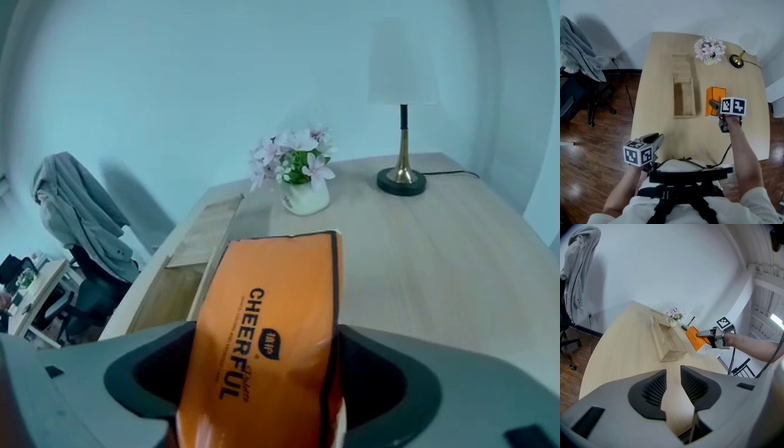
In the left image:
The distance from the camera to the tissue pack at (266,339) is 3.0 inches.
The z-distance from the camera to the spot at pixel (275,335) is 3.0 inches.
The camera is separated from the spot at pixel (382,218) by 13.3 inches.
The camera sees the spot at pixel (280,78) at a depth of 18.9 inches.
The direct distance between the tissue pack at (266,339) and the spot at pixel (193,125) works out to 29.8 inches.
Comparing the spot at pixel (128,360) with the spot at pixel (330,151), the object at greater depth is the spot at pixel (330,151).
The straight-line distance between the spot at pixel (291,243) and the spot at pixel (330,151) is 11.3 inches.
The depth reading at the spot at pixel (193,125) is 23.5 inches.
